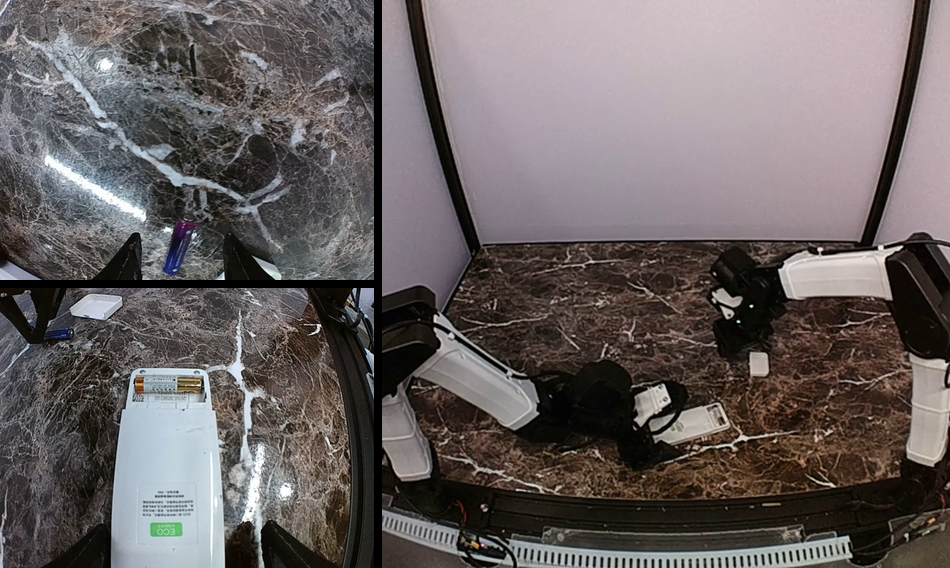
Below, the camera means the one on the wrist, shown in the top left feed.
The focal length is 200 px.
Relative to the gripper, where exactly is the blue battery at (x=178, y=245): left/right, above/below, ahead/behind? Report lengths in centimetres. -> left 0.2 centimetres, down 1.3 centimetres, forward 0.6 centimetres
